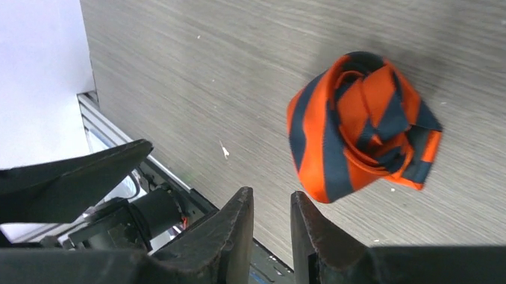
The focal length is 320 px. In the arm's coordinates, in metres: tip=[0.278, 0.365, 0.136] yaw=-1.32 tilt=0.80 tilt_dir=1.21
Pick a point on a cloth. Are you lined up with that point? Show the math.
Cloth: at (366, 127)
Going straight down, the gripper lands at: (334, 154)
Gap right in the picture: about 0.012 m
Gap up in the picture: about 0.016 m
Picture right, in the arm's axes = (cos(yaw), sin(yaw)) = (cos(-1.32), sin(-1.32)) = (0.248, -0.969)
Picture up, in the arm's axes = (-sin(yaw), cos(yaw)) = (0.969, 0.248)
Move = gap right * picture right + gap up * picture up = 0.012 * (0.248, -0.969) + 0.016 * (0.969, 0.248) = (0.018, -0.008) m
New position = tip + move = (0.278, 0.365) + (0.018, -0.008) = (0.296, 0.357) m
Distance to move = sqrt(0.018^2 + (-0.008)^2) = 0.01970 m
Lined up (within 0.02 m)? 0.01970 < 0.02, so yes
